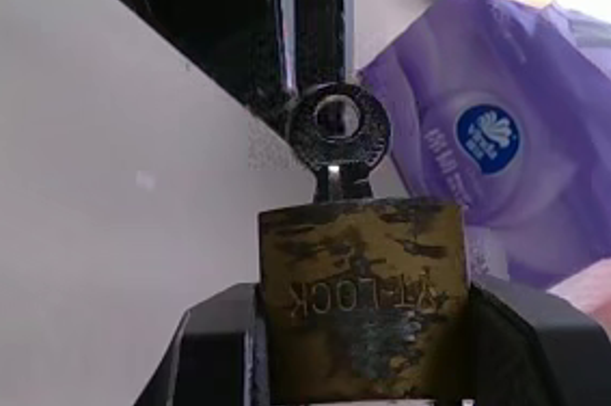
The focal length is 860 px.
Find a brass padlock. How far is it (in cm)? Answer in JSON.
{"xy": [365, 279], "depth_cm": 9.5}
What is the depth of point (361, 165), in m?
0.107
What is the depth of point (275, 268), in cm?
9.7
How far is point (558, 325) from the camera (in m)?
0.080
